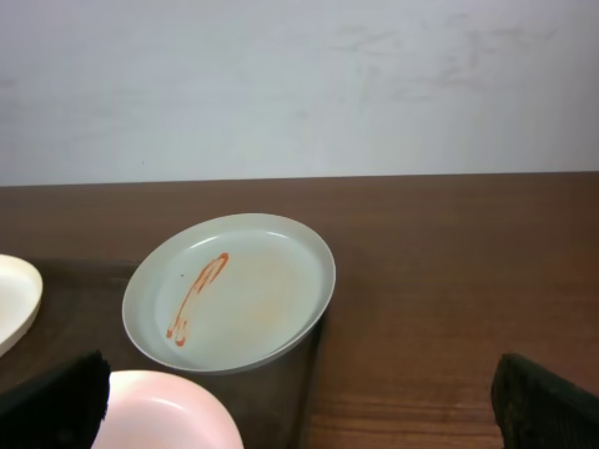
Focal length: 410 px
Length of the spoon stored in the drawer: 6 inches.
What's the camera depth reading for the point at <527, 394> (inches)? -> 3.2
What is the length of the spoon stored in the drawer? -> The spoon stored in the drawer is 6 inches long.
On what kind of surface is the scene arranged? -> The scene is arranged on a dark brown, wood-like tabletop.
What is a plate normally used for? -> A plate is normally used for serving and holding food.
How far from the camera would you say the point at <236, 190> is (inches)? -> 23.9
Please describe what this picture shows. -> The picture shows a pale plate with a reddish-orange smear, a pink dish and part of a white dish in and around a dark tray, with two dark gripper fingers at the lower edges.
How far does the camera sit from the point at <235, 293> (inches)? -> 15.1
